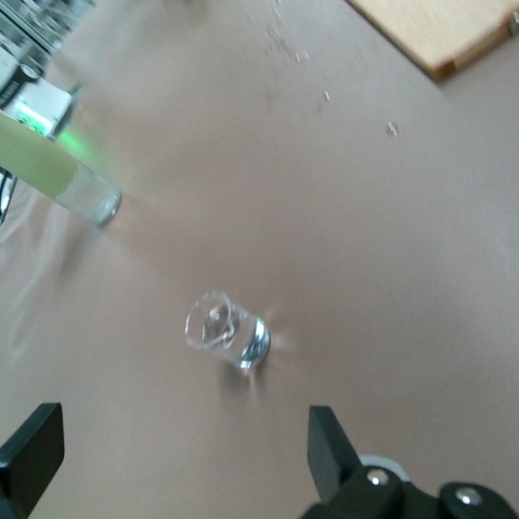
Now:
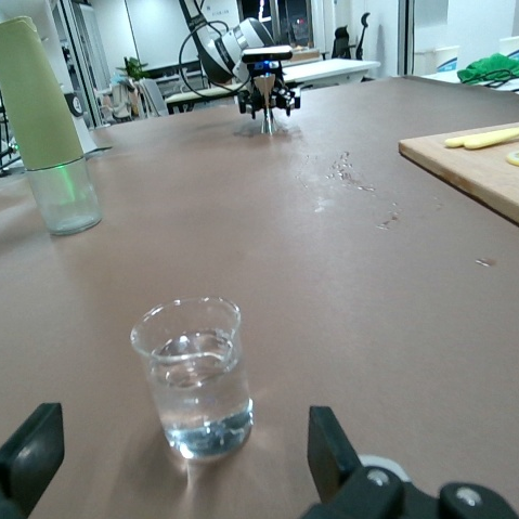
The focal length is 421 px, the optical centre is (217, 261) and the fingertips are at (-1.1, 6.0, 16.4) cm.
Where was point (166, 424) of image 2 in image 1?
[228, 360]
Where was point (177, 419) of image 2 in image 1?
[231, 356]
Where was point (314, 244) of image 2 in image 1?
[277, 157]
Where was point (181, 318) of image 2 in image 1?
[203, 312]
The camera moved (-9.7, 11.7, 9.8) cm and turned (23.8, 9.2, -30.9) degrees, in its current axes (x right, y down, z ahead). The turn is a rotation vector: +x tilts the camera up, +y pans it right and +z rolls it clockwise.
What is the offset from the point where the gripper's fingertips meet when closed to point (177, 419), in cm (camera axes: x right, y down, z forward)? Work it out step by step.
Same point in image 1: (231, 356)
Lens distortion: small
Corrected for the turn = (231, 356) rotated by (-23.8, -9.2, 30.9) degrees = (45, 538)
Parallax in x = 45 − 177 = -132 px
Pixels from centre = 45 − 217 = -172 px
Depth = (focal length × move right − pixels from centre × move ahead) / parallax = (421 × (-9.7) − (-172) × 9.8) / (-132) = (-4083.7 − (-1685.6)) / (-132) = -2398.1 / (-132) = 18.2 cm
Right of the camera = (x − centre x) × depth / focal length = (177 − 217) × 18.2 / 421 = -1.7 cm
Down from the camera = (y − centre y) × depth / focal length = (419 − 261) × 18.2 / 421 = 6.8 cm
Offset = (right, down, depth) − fingertips = (-1.7, 6.8, 18.2) − (-1.1, 6.0, 16.4) = (-0.6, 0.8, 1.8) cm
Between the fingers? no
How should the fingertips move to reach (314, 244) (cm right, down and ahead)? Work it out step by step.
Same point in image 1: (277, 157)
Lens distortion: small
Corrected for the turn = (277, 157) rotated by (-23.8, -9.2, 30.9) degrees = (209, 354)
Parallax in y = 354 − 244 = 110 px
Pixels from centre = 354 − 261 = 93 px
Depth = (focal length × move down − pixels from centre × move ahead) / parallax = (421 × 11.7 − 93 × 9.8) / 110 = (4925.7 − 911.4) / 110 = 4014.3 / 110 = 36.5 cm
Right of the camera = (x − centre x) × depth / focal length = (314 − 217) × 36.5 / 421 = 8.4 cm
Down from the camera = (y − centre y) × depth / focal length = (244 − 261) × 36.5 / 421 = -1.5 cm
Offset = (right, down, depth) − fingertips = (8.4, -1.5, 36.5) − (-1.1, 6.0, 16.4) = (9.5, -7.5, 20.1) cm
Between the fingers? no
